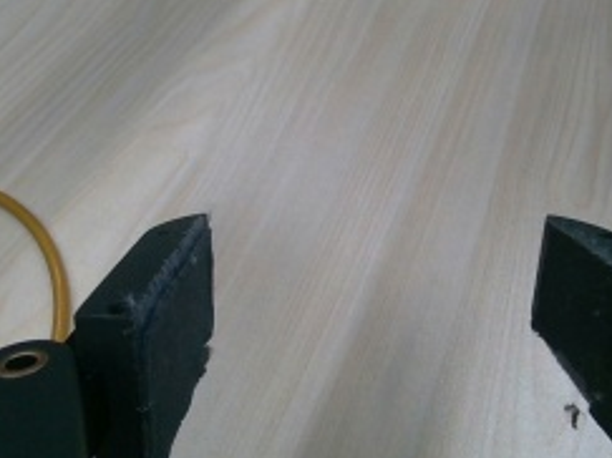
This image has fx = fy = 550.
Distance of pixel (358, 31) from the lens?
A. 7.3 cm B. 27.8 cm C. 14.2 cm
B

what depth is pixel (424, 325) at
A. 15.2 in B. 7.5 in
B

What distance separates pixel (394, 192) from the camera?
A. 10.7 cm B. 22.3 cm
B

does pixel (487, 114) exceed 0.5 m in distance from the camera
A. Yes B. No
B

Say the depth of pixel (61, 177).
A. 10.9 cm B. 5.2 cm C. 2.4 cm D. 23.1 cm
D

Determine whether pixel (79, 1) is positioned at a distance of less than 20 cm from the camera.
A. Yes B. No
B

